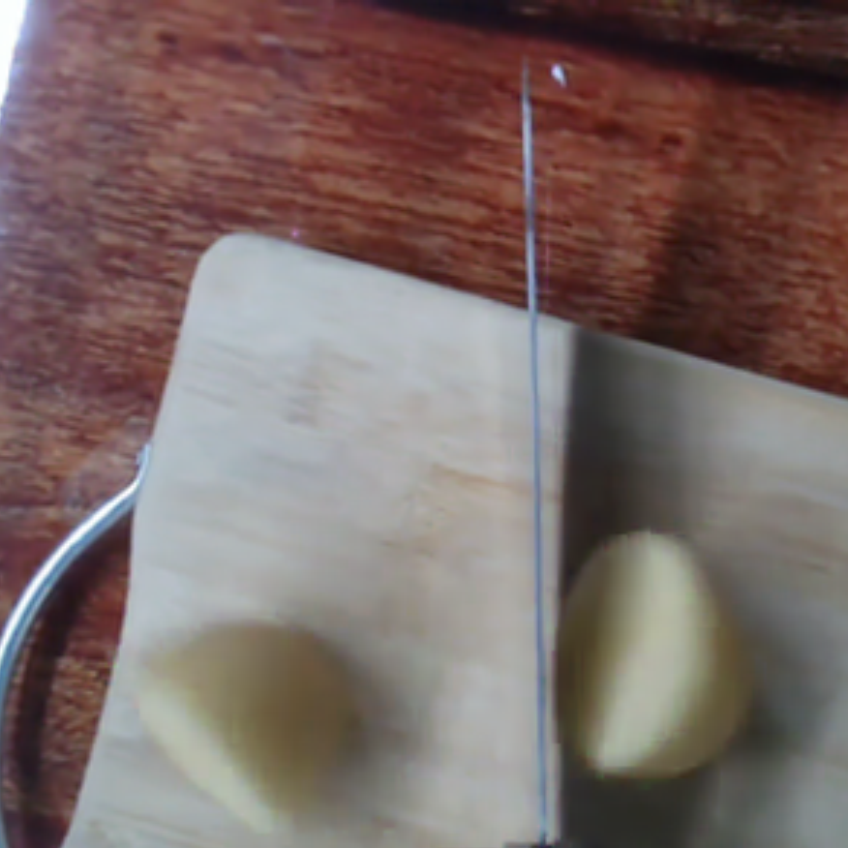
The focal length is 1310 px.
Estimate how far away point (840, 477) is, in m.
0.287
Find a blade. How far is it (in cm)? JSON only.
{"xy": [530, 251], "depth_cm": 30.0}
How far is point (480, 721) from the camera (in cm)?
29.5
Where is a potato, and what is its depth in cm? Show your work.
Position in the image: (651, 651)
Edges: (654, 535), (654, 776)
Apparent size = 776 − 535 = 241 px
Real size ≈ 4.5 cm
Distance = focal length × real size ÷ apparent size = 1310 × 4.5 ÷ 241 = 24.5 cm
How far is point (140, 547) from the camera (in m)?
0.297
